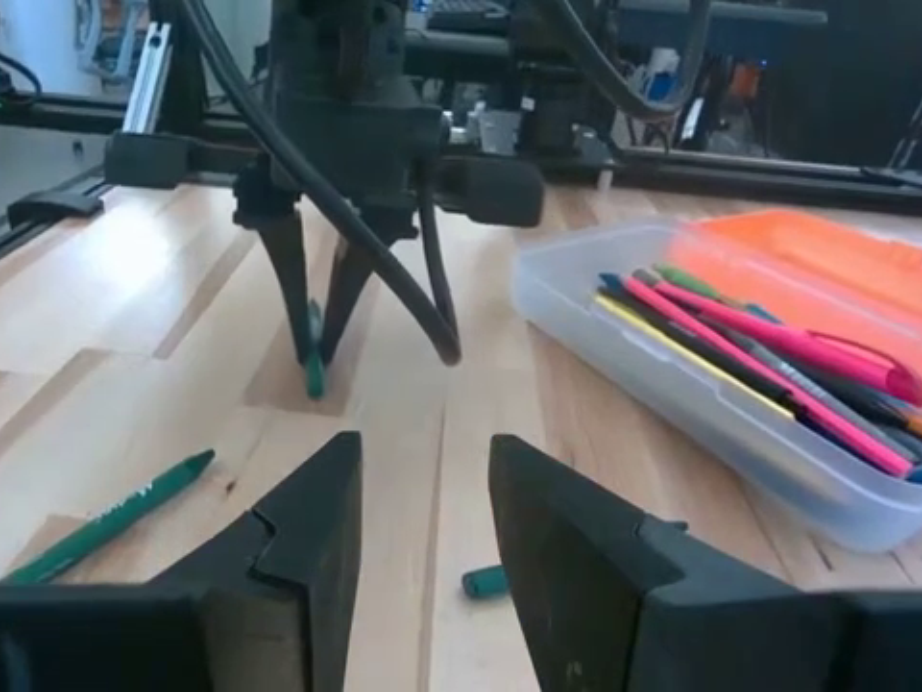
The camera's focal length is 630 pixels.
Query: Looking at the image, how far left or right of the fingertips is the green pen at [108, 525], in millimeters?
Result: 97 to the left
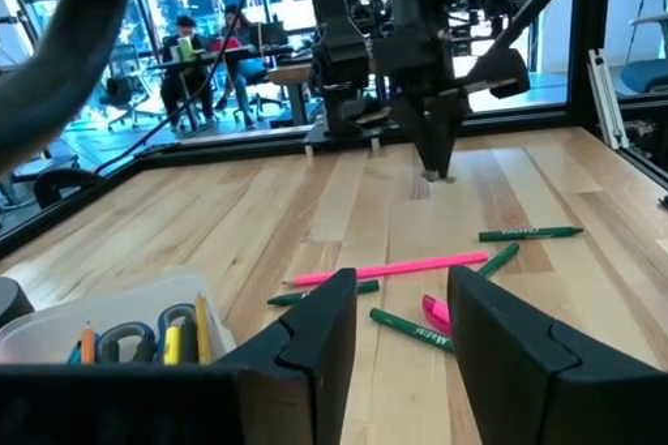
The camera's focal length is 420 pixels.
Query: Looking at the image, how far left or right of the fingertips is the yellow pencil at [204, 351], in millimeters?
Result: 114 to the left
